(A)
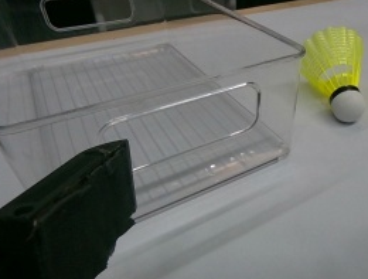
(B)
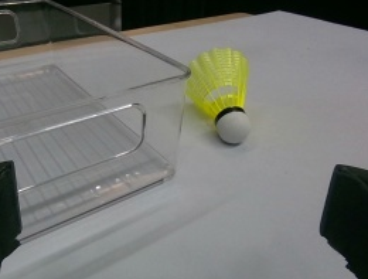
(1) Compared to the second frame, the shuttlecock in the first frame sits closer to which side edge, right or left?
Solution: Right.
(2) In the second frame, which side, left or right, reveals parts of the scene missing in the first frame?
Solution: Right.
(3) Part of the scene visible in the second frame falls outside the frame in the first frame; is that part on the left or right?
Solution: Right.
